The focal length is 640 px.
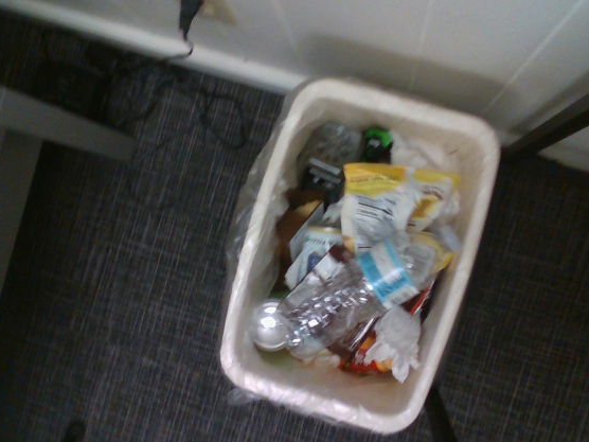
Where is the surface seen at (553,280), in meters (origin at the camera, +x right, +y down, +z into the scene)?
(0.388, 0.089, 0.972)

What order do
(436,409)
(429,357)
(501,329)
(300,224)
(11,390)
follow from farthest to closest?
(11,390), (501,329), (436,409), (300,224), (429,357)

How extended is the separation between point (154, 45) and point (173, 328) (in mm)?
448

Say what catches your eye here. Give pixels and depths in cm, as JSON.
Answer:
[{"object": "bottle", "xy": [339, 300], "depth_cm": 69.2}, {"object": "trash bin", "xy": [450, 136], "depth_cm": 64.9}]

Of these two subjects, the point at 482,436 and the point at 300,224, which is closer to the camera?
the point at 300,224

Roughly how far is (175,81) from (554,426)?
2.609 feet

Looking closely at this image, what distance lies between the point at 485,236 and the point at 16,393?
808mm

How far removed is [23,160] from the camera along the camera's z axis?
837 millimetres

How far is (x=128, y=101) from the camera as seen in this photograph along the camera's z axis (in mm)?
1051

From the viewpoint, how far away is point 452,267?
66.4 centimetres

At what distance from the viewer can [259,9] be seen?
2.220 ft

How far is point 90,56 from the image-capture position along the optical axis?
1035mm

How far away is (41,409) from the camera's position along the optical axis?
1080mm

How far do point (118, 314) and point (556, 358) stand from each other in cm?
69.1

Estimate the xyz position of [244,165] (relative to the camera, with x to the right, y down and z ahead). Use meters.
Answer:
(-0.081, -0.089, 1.033)

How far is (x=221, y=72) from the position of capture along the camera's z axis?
1000 mm

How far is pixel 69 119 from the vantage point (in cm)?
83.8

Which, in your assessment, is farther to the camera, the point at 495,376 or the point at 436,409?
the point at 495,376
